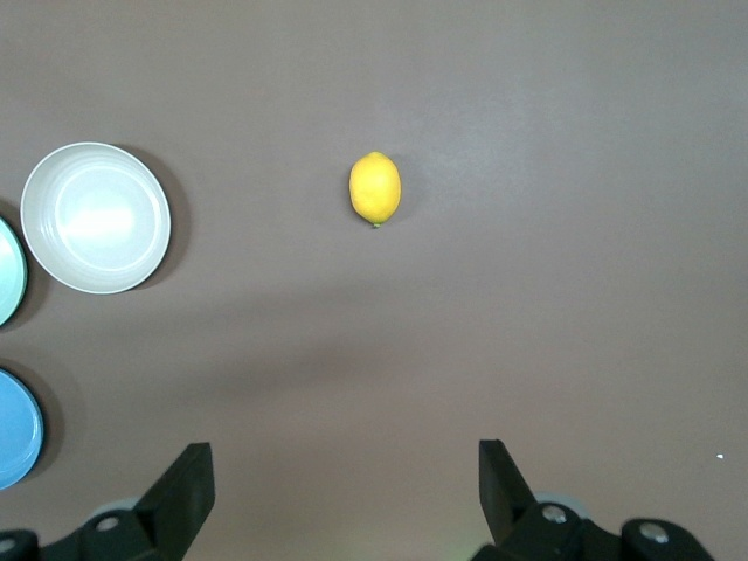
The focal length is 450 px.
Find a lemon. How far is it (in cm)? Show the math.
Position in the image: (375, 188)
Endpoints: (375, 152), (375, 226)
Apparent span = 226 - 152 = 74 px
Actual span ~ 9.1 cm
Depth = focal length * actual span / apparent span = 450 * 9.1 / 74 = 55.3 cm
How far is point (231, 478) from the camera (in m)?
0.668
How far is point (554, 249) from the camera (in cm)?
61.1
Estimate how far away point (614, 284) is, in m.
0.616
